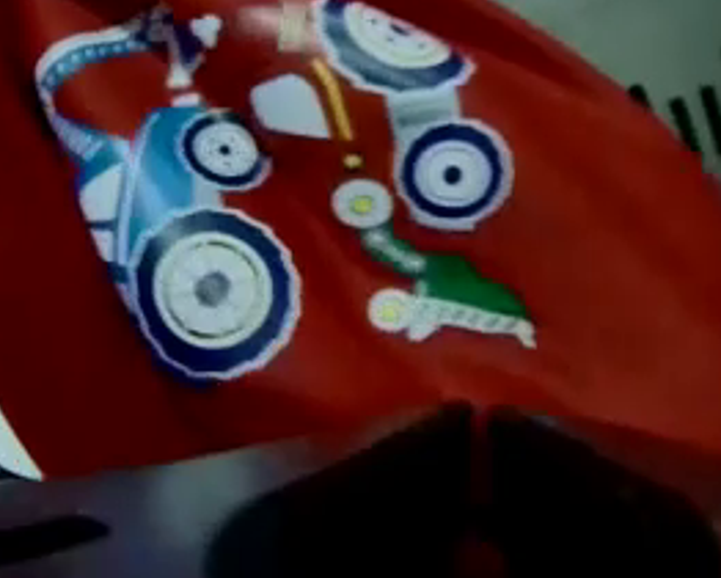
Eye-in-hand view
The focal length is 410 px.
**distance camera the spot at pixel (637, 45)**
Approx. 11.0 cm

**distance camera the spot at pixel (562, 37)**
Approx. 11.6 cm

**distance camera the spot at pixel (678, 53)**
Approx. 10.5 cm

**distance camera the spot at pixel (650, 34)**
Approx. 10.4 cm

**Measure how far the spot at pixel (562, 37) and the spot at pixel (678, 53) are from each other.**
Approx. 4.7 cm

